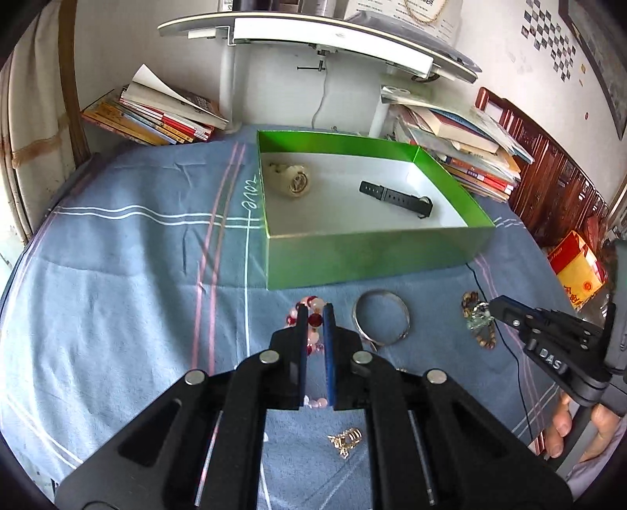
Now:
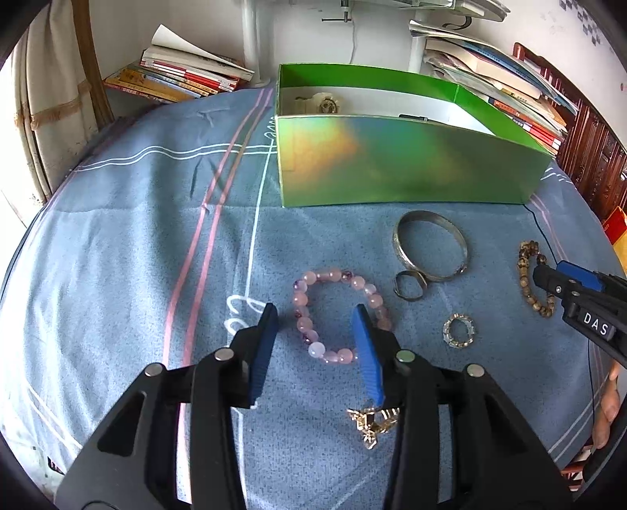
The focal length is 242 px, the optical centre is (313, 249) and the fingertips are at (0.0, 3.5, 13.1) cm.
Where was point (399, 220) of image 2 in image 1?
[357, 299]
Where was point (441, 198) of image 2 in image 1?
[392, 273]
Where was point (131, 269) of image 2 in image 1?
[144, 340]
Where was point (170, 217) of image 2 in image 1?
[170, 292]
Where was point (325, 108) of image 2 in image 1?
[297, 181]
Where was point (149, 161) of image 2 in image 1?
[136, 224]
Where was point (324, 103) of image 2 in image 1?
[296, 176]
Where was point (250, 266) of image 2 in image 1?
[248, 341]
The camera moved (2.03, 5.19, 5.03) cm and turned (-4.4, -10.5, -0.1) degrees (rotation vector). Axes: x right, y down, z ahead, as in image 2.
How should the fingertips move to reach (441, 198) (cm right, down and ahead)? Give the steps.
Same point in image 1: (392, 273)
Lens distortion: too large to triangulate
Estimated depth ≈ 18.4 cm
Right of the camera ≈ 11.1 cm
Down from the camera ≈ -4.3 cm
From the fingertips = (right, down, depth) - fingertips = (11.1, -4.3, 18.4) - (0.0, 3.5, 13.1) = (11.1, -7.8, 5.3) cm
Would closing now pinch that exact spot? no
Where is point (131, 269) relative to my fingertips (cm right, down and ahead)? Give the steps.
Same point in image 1: (144, 340)
Lens distortion: noticeable, but triangulation still works here
Corrected for the turn = (144, 340) rotated by (4.4, 10.5, 0.1) degrees = (206, 311)
Disparity in x = 206 - 131 = 75 px
Pixels from centre = 206 - 313 = -107 px
Depth = (focal length * move right - pixels from centre * move ahead) / disparity = (242 * 2.03 - (-107) * 5.03) / 75 = (491.26 - (-538.21)) / 75 = 1029.47 / 75 = 13.7 cm
Right of the camera ≈ -13.1 cm
Down from the camera ≈ 1.5 cm
From the fingertips = (right, down, depth) - fingertips = (-13.1, 1.5, 13.7) - (0.0, 3.5, 13.1) = (-13.1, -2.0, 0.6) cm
Would closing now pinch that exact spot? no
